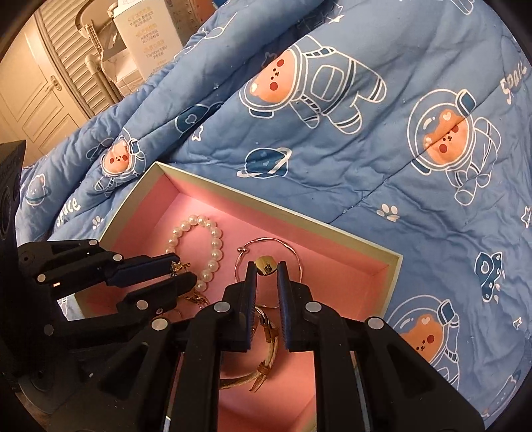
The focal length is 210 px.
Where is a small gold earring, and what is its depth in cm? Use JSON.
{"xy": [266, 266], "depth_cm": 12.7}
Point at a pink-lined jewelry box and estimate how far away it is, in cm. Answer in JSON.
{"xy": [392, 266], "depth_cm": 9.2}
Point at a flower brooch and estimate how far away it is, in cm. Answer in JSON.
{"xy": [180, 266], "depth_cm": 15.0}
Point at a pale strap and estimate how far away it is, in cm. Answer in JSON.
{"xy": [263, 369], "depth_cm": 9.9}
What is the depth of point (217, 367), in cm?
5.2
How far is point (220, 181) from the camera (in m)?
0.197
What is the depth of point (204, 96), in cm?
16.8
